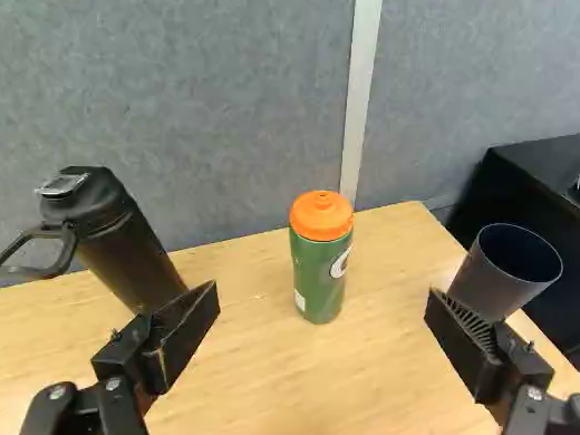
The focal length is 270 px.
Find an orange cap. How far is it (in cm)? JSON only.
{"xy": [321, 216], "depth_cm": 27.7}
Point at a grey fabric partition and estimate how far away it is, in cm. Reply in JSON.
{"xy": [165, 64], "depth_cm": 33.7}
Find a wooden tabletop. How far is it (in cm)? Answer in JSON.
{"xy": [267, 400], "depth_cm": 33.5}
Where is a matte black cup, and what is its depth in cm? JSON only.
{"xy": [491, 283], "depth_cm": 29.9}
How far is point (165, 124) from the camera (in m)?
0.38
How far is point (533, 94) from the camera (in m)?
0.57
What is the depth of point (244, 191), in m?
0.50
